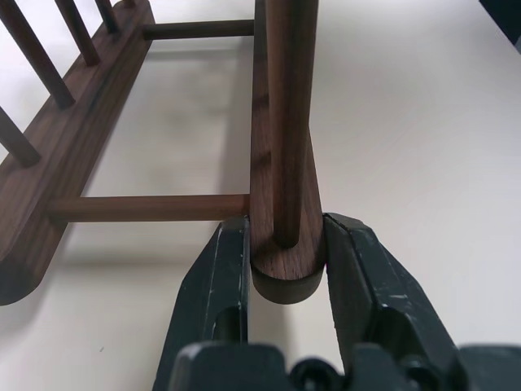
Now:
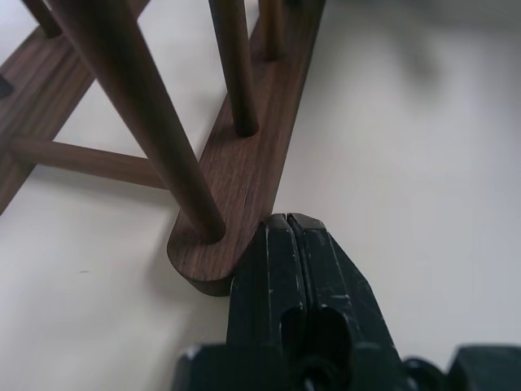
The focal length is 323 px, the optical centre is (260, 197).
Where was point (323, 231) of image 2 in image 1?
on the gripper
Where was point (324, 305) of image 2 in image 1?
on the gripper
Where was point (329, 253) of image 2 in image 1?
on the gripper
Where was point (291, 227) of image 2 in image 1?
on the gripper
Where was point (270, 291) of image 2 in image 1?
on the gripper
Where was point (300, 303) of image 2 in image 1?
on the gripper
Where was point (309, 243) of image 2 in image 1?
on the gripper
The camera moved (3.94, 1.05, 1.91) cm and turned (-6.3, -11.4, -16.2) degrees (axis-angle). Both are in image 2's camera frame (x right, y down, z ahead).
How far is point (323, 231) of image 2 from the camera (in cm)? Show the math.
Match in image 1: it moves with the camera, so can't triangulate
Estimated depth: about 8.3 cm
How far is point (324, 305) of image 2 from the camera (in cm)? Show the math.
Match in image 1: it moves with the camera, so can't triangulate
Estimated depth: about 6.1 cm
